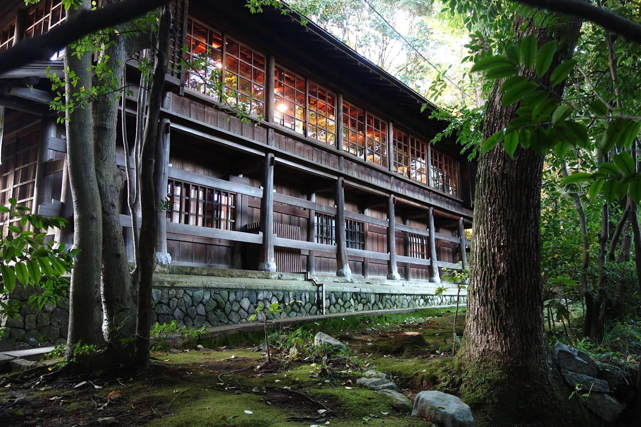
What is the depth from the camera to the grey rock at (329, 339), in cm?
520.3
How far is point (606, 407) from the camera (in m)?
3.973
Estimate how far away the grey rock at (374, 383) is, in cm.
395.5
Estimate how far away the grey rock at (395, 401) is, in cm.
361.9
